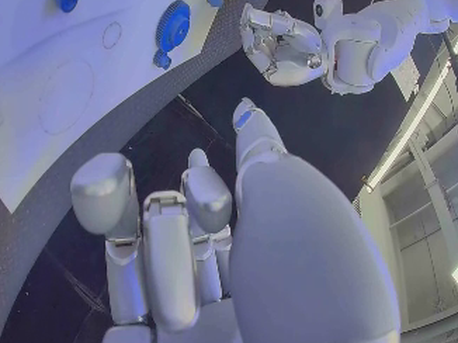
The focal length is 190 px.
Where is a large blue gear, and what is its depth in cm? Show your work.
Pixel: (173, 26)
Edge pixels: (161, 50), (185, 3)
Apparent size = √((185 − 161)² + (50 − 3)²) = 53 px
True size ≈ 5.8 cm
Distance = focal length × true size / apparent size = 190 × 5.8 / 53 = 20.8 cm
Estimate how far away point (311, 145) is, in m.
1.108
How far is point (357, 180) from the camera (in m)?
1.186
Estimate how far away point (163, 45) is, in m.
0.207
